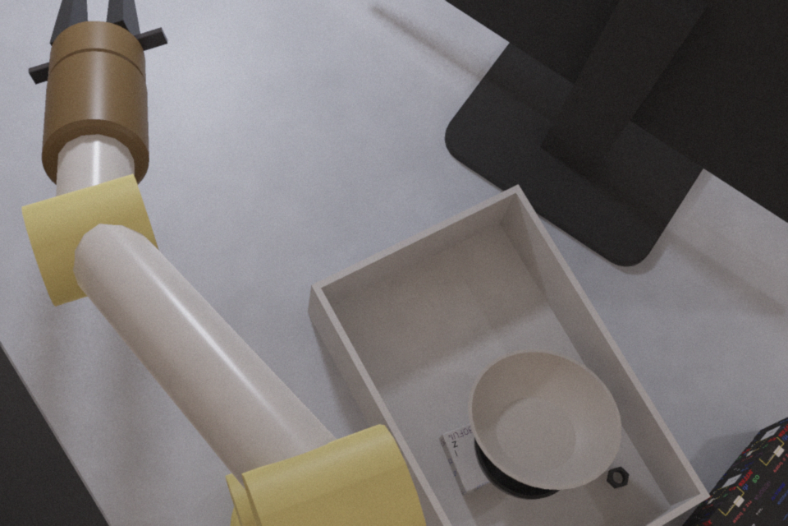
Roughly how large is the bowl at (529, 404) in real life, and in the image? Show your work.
Real size ≈ 12.3 cm
Edges: (489, 364), (599, 474)
Size in pixels = sqrt((599 - 489)^2 + (474 - 364)^2) = 156 px
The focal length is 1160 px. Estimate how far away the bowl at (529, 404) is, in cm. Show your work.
Depth = focal length * real size / size in pixels = 1160 * 12.3 / 156 = 91.5 cm
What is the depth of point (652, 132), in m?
1.001
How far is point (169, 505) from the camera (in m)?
0.943
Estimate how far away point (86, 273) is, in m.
0.647
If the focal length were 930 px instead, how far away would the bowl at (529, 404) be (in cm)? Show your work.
Depth = focal length * real size / size in pixels = 930 * 12.3 / 156 = 73.3 cm
